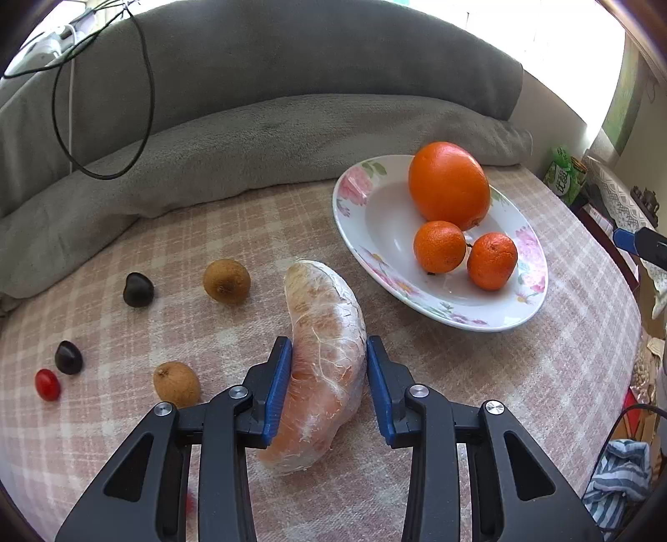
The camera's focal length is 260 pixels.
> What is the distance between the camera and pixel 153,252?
around 0.172m
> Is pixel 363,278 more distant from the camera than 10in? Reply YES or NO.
NO
